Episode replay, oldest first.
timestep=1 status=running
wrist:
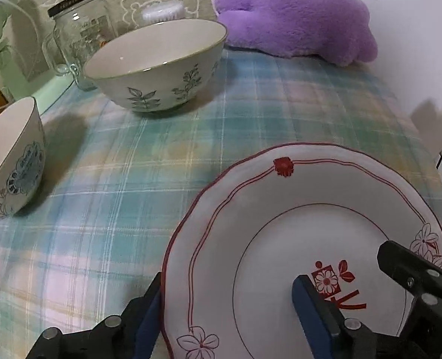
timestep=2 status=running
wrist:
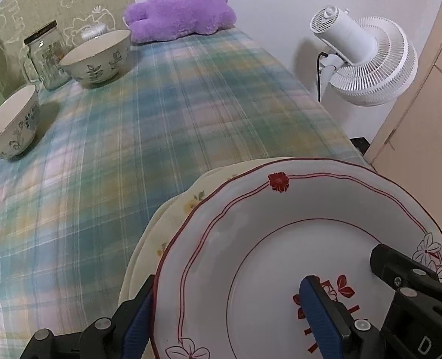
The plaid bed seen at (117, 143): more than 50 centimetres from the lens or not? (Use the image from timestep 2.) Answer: No.
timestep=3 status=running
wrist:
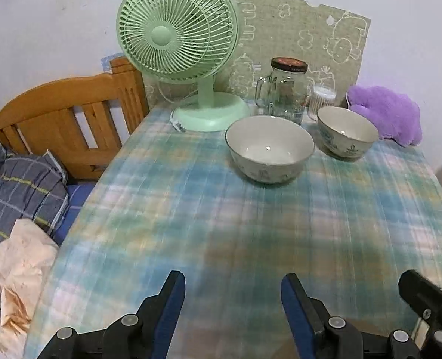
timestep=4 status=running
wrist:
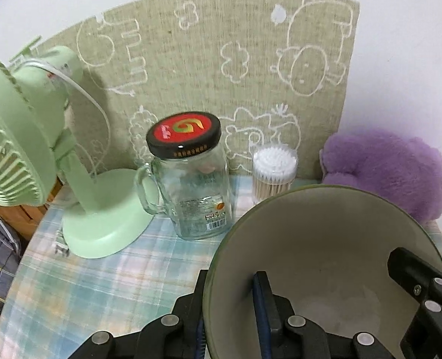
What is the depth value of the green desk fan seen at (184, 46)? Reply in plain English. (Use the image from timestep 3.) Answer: Roughly 31.2 centimetres.
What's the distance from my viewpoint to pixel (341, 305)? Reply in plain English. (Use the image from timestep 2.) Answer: Close to 7.6 centimetres.
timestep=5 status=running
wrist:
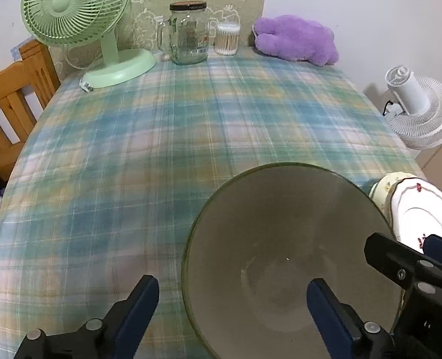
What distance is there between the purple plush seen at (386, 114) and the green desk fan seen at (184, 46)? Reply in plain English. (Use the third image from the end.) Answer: Looks like 45.7 centimetres.
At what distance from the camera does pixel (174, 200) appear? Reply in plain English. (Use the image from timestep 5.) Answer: Somewhere near 24.0 centimetres.
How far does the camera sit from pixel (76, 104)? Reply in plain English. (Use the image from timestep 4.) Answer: The depth is 31.9 centimetres.
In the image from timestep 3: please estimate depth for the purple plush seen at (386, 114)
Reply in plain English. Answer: Maybe 42.7 centimetres.
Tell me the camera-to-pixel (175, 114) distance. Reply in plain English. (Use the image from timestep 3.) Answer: Pixel (175, 114) sits about 50.4 centimetres away.
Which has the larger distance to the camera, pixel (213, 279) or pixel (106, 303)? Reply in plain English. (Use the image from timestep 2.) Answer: Pixel (106, 303) lies farther out.
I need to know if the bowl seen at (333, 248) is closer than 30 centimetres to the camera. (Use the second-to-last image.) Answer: Yes.
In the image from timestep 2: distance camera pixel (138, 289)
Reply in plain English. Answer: Looks like 11.5 centimetres.
